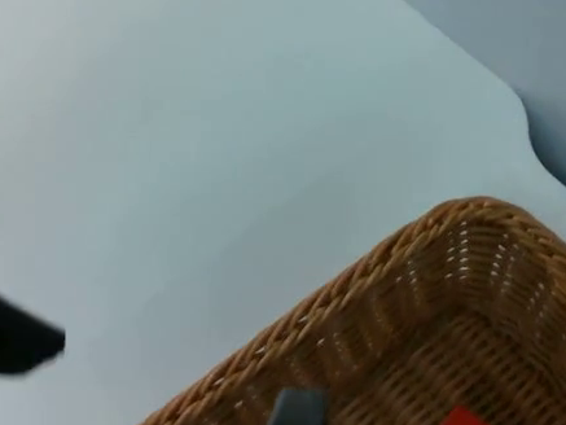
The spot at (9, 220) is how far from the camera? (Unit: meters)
Around 0.481 meters.
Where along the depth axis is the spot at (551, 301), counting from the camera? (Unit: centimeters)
37.8 centimeters or so.
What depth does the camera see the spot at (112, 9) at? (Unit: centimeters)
Around 55.5 centimeters.
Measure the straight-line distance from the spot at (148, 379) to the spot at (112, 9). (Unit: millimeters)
Straight line: 267 millimeters.
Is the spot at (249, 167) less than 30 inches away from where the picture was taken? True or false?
True.
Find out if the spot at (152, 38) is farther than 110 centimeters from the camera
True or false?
False.
